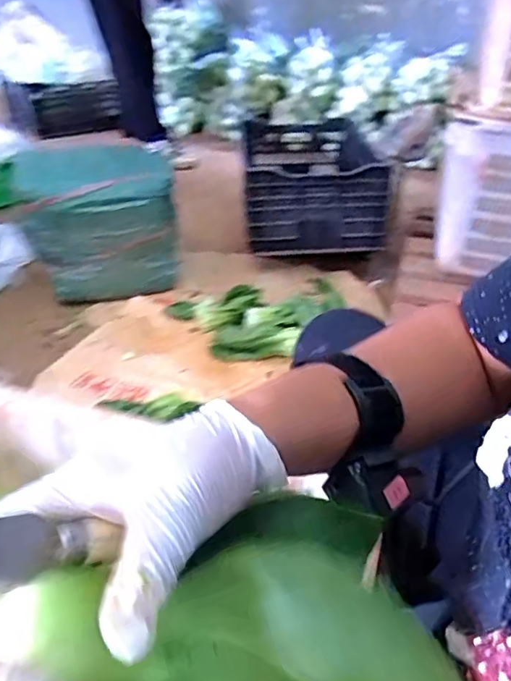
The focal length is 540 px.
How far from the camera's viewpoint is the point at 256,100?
2769mm

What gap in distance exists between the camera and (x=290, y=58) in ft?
8.874

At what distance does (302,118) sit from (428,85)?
0.568 metres

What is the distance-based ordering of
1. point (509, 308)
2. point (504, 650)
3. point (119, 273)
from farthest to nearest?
point (119, 273), point (509, 308), point (504, 650)

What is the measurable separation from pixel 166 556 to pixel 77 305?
4.298ft

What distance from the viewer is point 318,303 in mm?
1241

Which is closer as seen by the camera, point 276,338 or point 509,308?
point 509,308

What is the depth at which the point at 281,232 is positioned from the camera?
4.943 ft

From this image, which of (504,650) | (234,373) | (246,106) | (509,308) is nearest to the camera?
(504,650)

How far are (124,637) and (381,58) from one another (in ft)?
9.040

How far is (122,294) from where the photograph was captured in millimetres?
1488

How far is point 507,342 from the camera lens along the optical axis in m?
0.326

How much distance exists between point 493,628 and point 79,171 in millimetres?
1386

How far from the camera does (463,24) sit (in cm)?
243.0

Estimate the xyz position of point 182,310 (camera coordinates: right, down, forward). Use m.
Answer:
(-0.186, -0.068, 1.420)

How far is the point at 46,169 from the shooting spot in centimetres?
135.3

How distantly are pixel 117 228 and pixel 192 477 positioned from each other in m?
1.233

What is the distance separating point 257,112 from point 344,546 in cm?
278.0

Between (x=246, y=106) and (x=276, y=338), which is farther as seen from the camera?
(x=246, y=106)

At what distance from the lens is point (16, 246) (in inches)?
63.77

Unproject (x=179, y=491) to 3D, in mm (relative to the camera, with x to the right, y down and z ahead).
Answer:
(-32, 63, 217)

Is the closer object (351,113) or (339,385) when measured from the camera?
(339,385)

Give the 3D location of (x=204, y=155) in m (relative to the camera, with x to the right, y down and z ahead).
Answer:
(-0.215, -0.767, 2.480)
